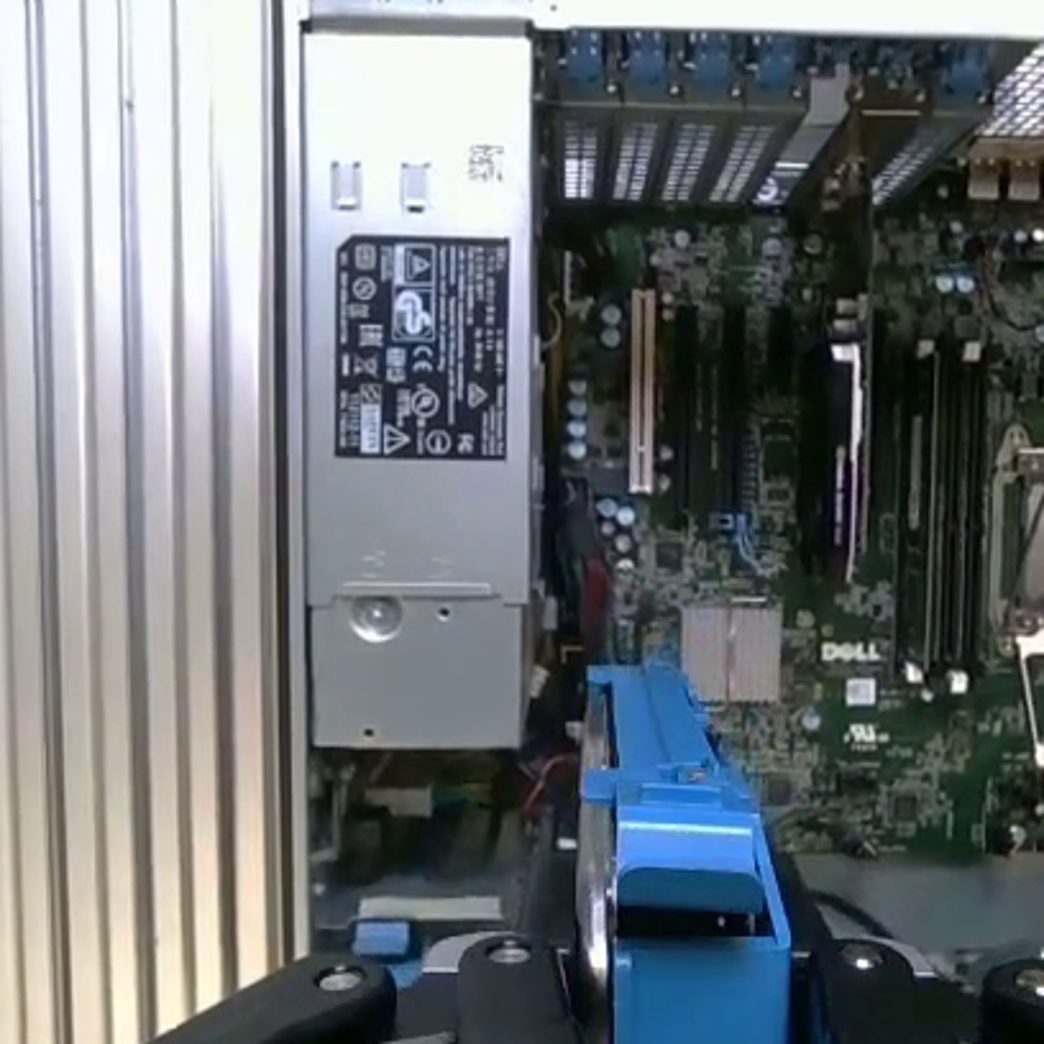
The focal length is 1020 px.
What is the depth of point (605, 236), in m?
0.434
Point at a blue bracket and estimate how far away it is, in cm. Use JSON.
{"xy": [702, 1001], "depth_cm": 11.5}
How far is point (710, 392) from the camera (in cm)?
43.8
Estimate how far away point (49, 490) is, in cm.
45.5
